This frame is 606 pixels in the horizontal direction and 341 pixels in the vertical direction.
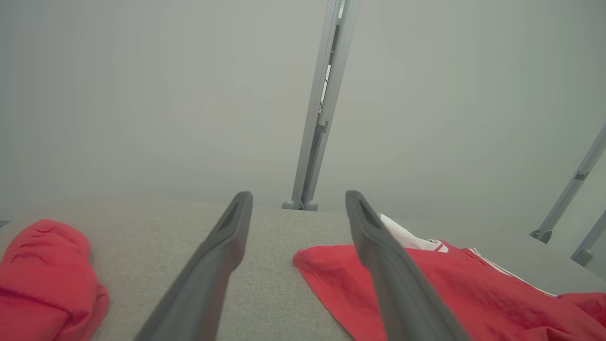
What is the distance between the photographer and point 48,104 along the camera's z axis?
53.4 cm

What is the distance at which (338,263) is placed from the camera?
0.274 m

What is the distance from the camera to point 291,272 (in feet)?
0.960

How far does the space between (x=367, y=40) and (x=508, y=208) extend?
813 mm

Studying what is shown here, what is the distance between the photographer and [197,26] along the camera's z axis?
518 mm

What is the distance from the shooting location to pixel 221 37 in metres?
0.535

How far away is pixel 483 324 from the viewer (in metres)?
0.241

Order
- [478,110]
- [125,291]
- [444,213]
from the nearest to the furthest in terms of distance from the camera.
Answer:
1. [125,291]
2. [478,110]
3. [444,213]

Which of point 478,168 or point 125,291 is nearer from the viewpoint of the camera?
point 125,291

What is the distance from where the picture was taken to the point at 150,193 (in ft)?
2.190

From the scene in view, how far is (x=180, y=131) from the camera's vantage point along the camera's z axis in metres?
0.610

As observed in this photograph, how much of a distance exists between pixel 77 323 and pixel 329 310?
216mm

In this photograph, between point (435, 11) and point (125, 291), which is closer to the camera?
point (125, 291)

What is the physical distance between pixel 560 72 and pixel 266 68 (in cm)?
88.3

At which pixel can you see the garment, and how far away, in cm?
[451,290], 26.8 cm

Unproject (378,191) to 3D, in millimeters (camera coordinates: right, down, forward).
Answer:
(244, 68, 776)

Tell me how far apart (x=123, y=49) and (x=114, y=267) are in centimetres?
50.3

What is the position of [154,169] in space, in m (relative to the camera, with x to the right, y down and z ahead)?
(-0.406, -0.002, 0.642)
